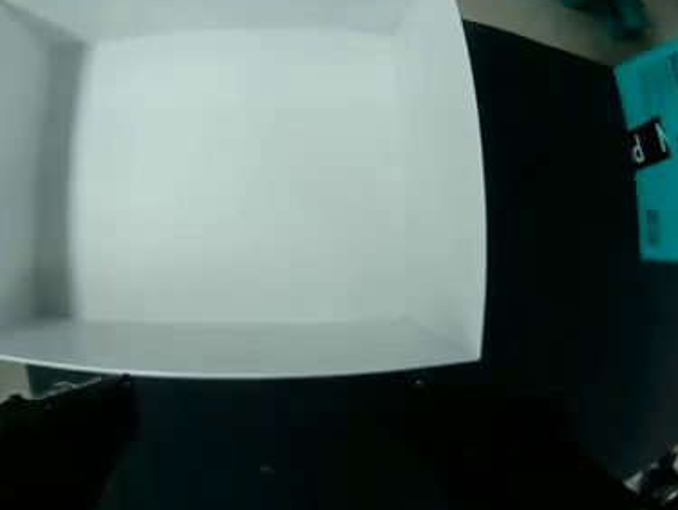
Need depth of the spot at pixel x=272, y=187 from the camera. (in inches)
13

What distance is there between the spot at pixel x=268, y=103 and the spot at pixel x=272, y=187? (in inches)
3

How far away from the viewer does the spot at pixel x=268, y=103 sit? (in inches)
13

